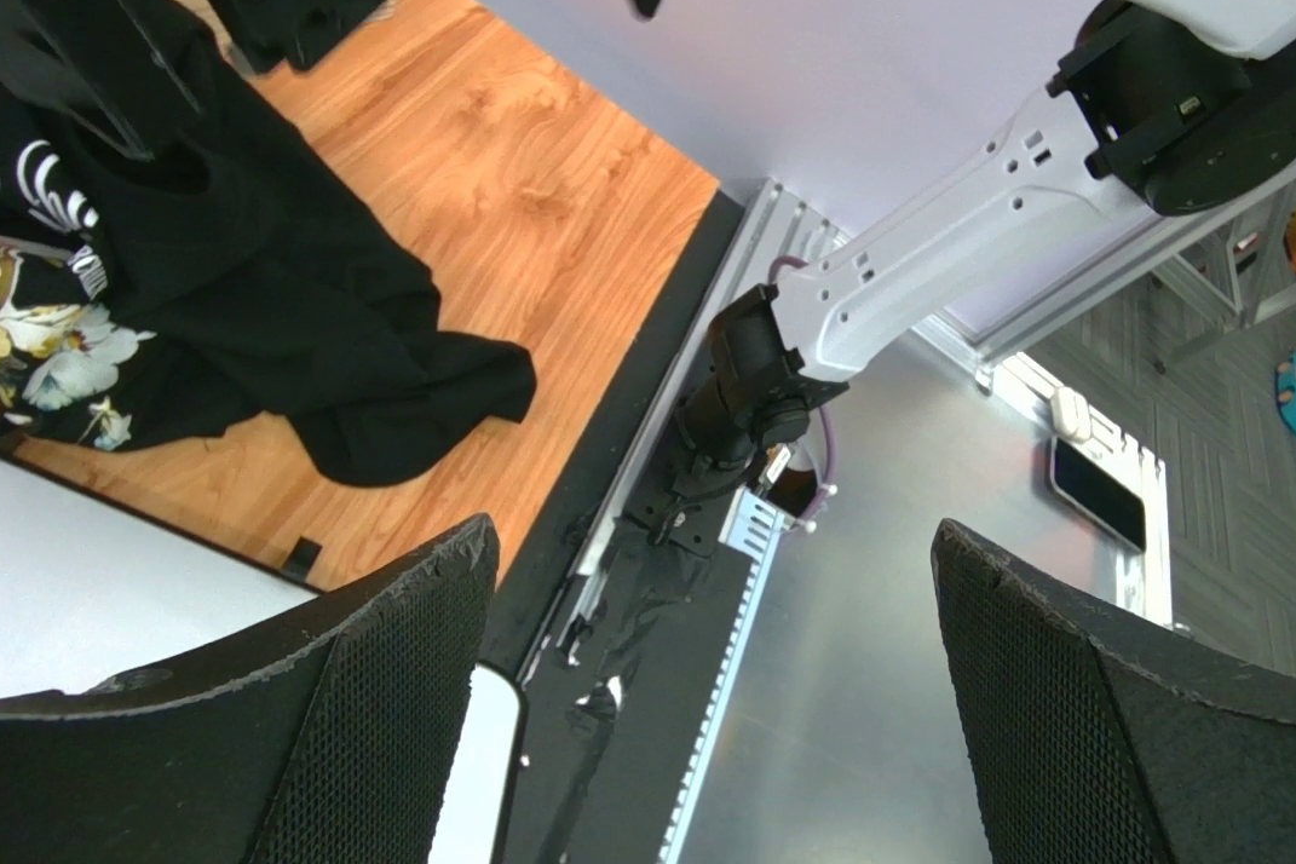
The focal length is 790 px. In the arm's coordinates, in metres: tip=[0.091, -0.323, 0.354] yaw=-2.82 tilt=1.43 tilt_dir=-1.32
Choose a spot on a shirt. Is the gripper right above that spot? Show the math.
Shirt: pixel (205, 265)
Going straight down, the gripper lands at: (399, 763)
Error right in the picture ≈ -0.151 m
Error up in the picture ≈ 0.203 m
Picture right, in the arm's axes = (cos(yaw), sin(yaw)) = (cos(-2.82), sin(-2.82)) = (-0.949, -0.316)
Picture up, in the arm's axes = (-sin(yaw), cos(yaw)) = (0.316, -0.949)
Move = error right × picture right + error up × picture up = -0.151 × (-0.949, -0.316) + 0.203 × (0.316, -0.949) = (0.207, -0.145) m
Target = tip + move = (0.091, -0.323) + (0.207, -0.145) = (0.298, -0.468) m
Length of the move = √(0.207² + (-0.145)²) = 0.253 m
Lined up (within 0.02 m)? 0.253 ≥ 0.02, so no
